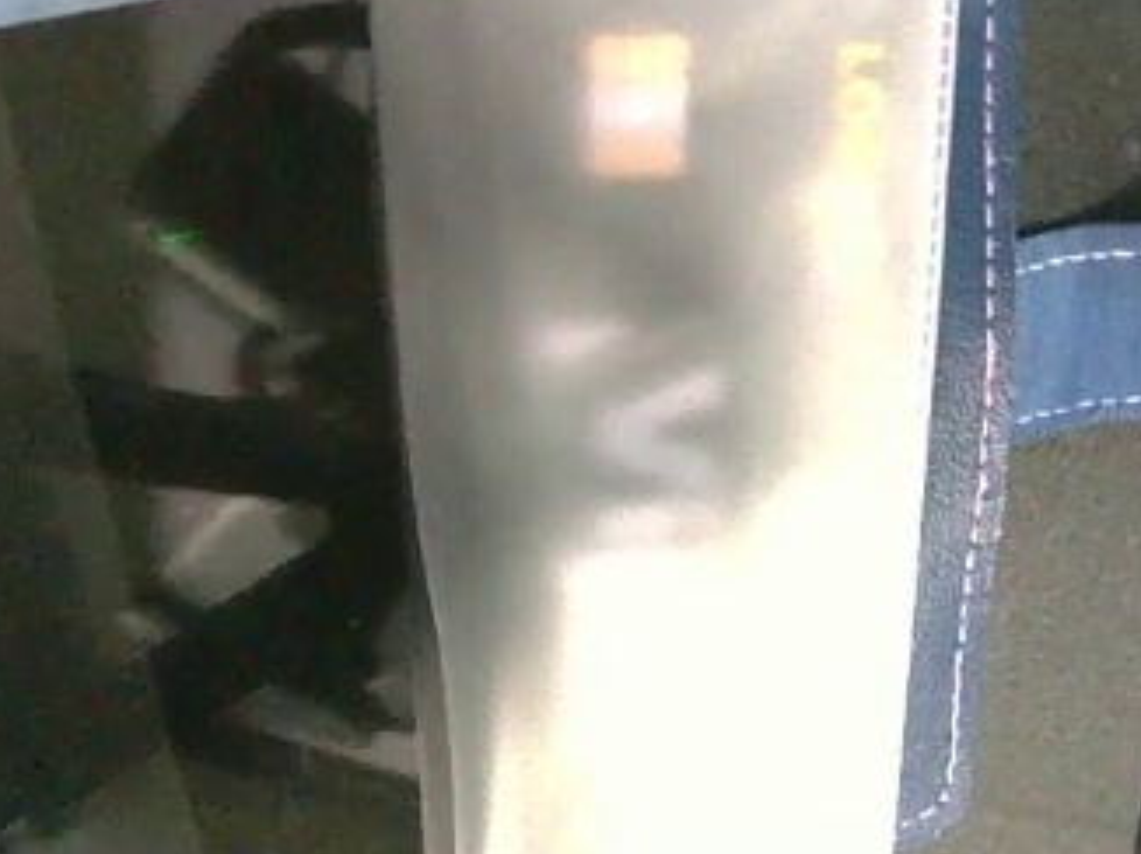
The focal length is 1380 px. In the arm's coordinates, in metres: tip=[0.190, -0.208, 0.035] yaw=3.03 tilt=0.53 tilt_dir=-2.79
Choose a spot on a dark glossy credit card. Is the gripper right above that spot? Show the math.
Dark glossy credit card: at (19, 512)
Where the gripper would land: (462, 686)
Gap right in the picture: about -0.033 m
Gap up in the picture: about 0.022 m
Picture right, in the arm's axes = (cos(yaw), sin(yaw)) = (cos(3.03), sin(3.03)) = (-0.994, 0.111)
Picture up, in the arm's axes = (-sin(yaw), cos(yaw)) = (-0.111, -0.994)
Move = gap right * picture right + gap up * picture up = -0.033 * (-0.994, 0.111) + 0.022 * (-0.111, -0.994) = (0.030, -0.026) m
New position = tip + move = (0.190, -0.208) + (0.030, -0.026) = (0.220, -0.234) m
Distance to move = sqrt(0.030^2 + (-0.026)^2) = 0.040 m
Lined up (within 0.02 m)? 0.040 >= 0.02, so no
